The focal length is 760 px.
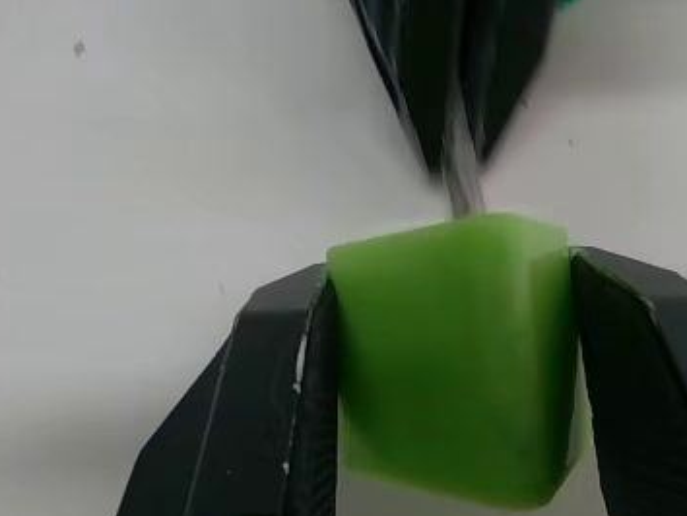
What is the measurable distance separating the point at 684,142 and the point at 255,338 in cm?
6.8

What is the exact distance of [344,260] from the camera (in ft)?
0.303

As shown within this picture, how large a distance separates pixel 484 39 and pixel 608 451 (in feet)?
0.167

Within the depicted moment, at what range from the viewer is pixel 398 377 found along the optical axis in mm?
87

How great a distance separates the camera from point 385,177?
0.354 feet

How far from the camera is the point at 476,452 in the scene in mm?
82

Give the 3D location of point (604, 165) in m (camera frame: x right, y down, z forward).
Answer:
(0.037, -0.013, 0.104)

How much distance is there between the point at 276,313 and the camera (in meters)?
0.079

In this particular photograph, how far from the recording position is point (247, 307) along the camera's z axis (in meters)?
0.081

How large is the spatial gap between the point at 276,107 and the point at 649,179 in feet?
0.176

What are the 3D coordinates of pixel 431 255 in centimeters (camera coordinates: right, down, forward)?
(1.0, 0.0, 8.4)

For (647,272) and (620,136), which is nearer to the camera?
(647,272)

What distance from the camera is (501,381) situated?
0.080 metres

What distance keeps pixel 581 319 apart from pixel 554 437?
0.050 ft

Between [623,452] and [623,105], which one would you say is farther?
[623,105]

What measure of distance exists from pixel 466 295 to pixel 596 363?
1.8cm

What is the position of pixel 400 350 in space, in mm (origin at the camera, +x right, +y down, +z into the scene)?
(7, 10, 87)

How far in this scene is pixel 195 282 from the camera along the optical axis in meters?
0.105

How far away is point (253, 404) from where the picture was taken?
0.067 meters

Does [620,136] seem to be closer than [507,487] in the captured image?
No
